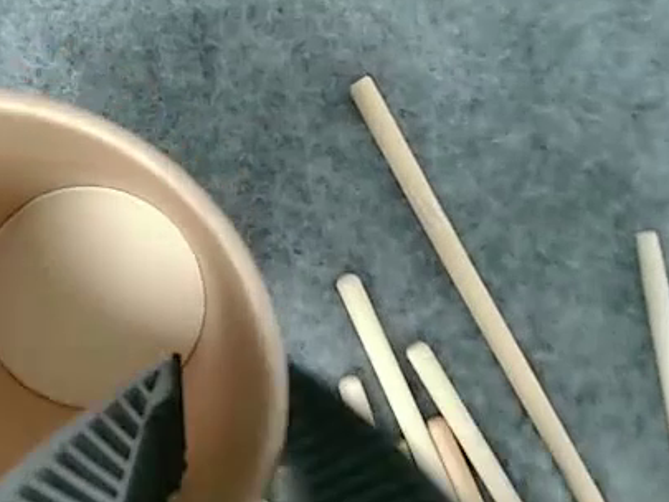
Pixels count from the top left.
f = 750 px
Please tell me the depth of the brown paper cup located at (88,286) as seen from the camera. (in mm) Just the number.
=> 160
What's the length of the vector from the brown paper cup located at (88,286) to pixel (633,35)? (in mm) Just the number.
=> 140
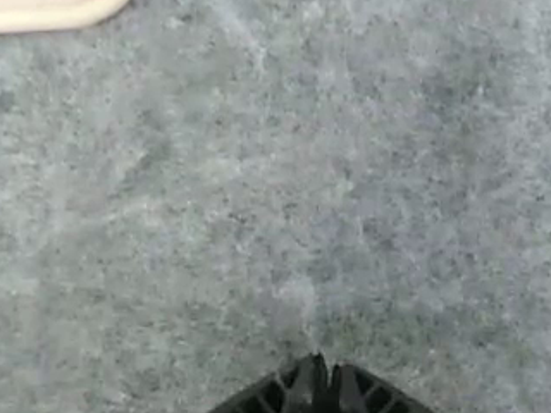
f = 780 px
Please tell me the depth of pixel (90,28) as seen from the camera. (in mm) Just the number.
=> 158
What's the length of the vector from pixel (169,30) to pixel (90,28)? (in mm) Just the number.
=> 15
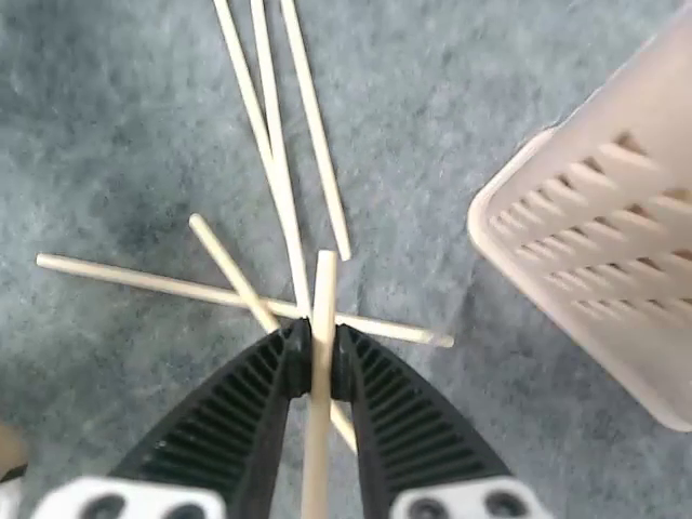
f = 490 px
Please tell me the depth of the grey felt-like table covering located at (98,130) as seen from the camera. (in mm) Just the number.
=> 239
What's the length of the vector from pixel (172,295) to the grey felt-like table covering located at (98,130)? (in mm) Just the number.
=> 89
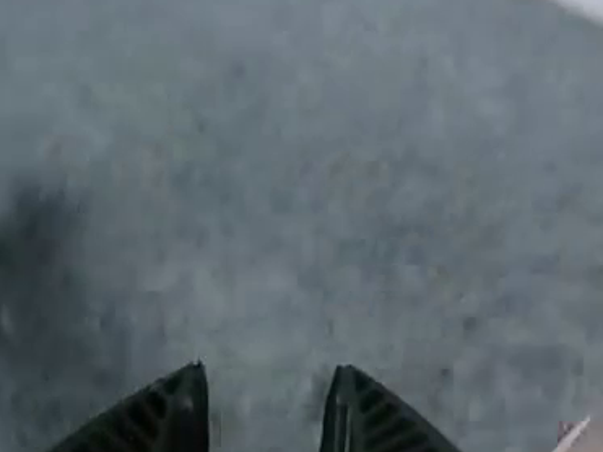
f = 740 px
Please tell me the depth of pixel (208,69) as seen from the camera. (in mm) Just the number.
=> 453
What's the length of the vector from pixel (252,303) to pixel (343,347)? (in mm) Just the number.
=> 49
